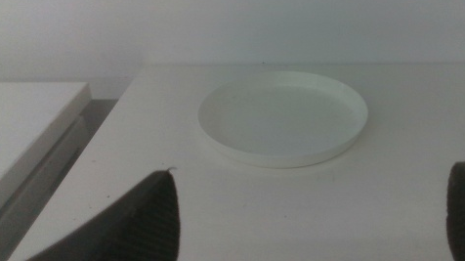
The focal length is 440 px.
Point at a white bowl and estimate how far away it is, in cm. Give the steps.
Position in the image: (283, 116)
Opposite edges: (198, 120), (366, 120)
Span in pixels = 366 − 198 = 168 px
True span ≈ 17.8 cm
Distance = focal length × true span ÷ span in pixels = 440 × 17.8 ÷ 168 = 46.6 cm
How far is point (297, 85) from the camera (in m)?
0.562
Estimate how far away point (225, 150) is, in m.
0.422
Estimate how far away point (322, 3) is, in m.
0.597
